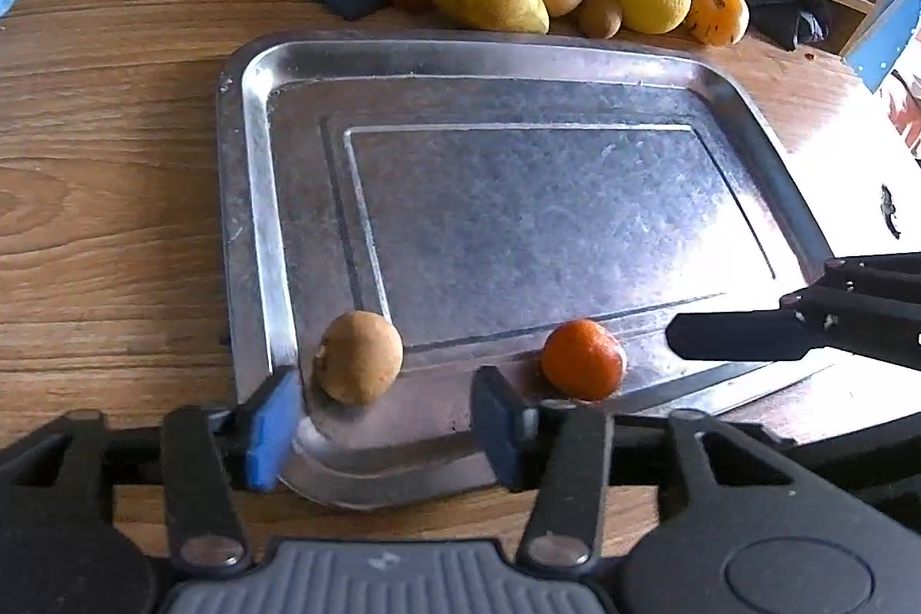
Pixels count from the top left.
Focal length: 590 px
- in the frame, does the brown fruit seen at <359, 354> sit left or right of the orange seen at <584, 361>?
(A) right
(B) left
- (B) left
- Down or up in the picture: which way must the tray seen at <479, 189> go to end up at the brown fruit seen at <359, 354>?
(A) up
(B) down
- (B) down
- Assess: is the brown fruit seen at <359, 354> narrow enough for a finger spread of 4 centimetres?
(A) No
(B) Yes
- (B) Yes
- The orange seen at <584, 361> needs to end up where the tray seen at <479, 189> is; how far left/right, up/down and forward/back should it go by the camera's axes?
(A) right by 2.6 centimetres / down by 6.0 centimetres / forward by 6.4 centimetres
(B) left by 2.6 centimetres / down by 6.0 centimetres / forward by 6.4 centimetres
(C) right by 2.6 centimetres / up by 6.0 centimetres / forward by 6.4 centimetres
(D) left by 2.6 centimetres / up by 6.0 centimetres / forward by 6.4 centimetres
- (D) left by 2.6 centimetres / up by 6.0 centimetres / forward by 6.4 centimetres
